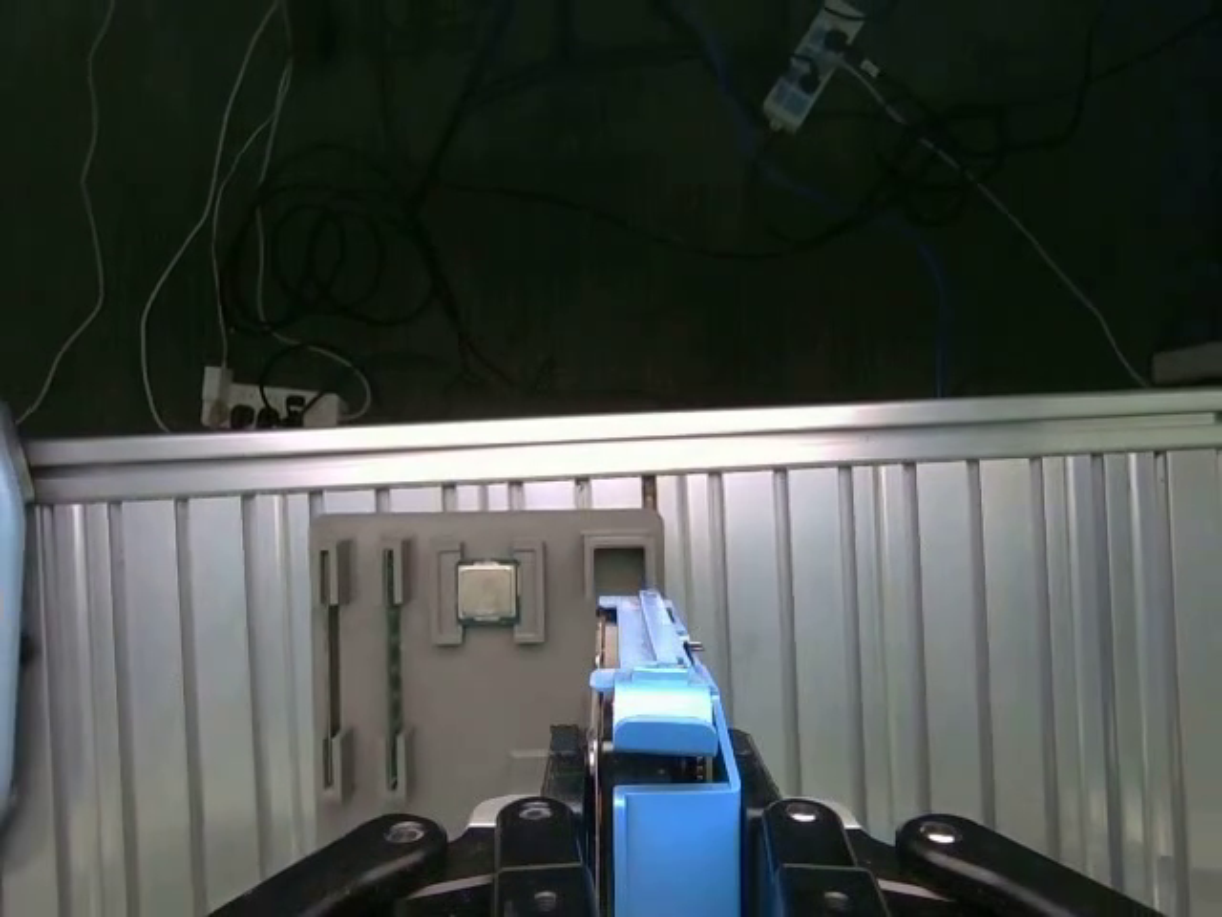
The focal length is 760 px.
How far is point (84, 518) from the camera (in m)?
0.446
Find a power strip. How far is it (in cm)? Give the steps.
Position in the image: (222, 392)
Edges: (203, 398), (338, 398)
Apparent span = 338 − 203 = 135 px
Physical span ≈ 21.9 cm
Distance from the camera = focal length × physical span ÷ apparent span = 760 × 21.9 ÷ 135 = 123.3 cm
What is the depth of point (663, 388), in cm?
129.6
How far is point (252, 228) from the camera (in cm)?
128.3
